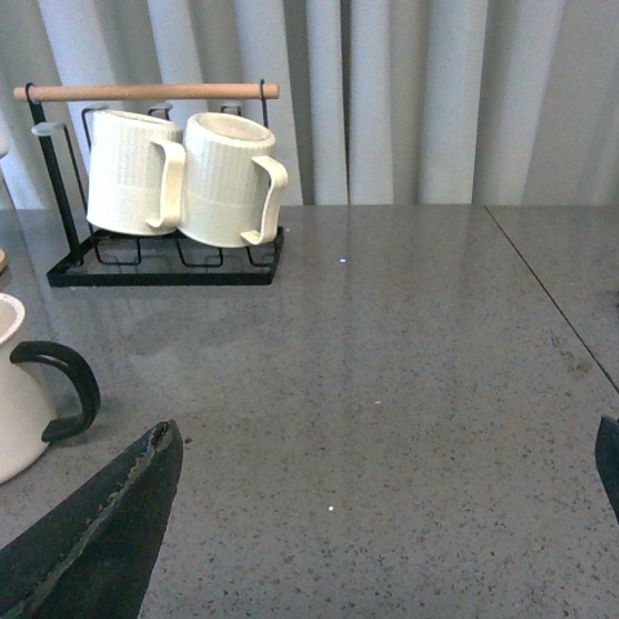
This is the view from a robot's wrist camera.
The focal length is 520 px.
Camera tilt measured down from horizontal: 29 degrees
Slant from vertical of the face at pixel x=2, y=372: 5 degrees
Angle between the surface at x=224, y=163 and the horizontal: 84 degrees
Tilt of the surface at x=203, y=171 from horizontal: 89 degrees
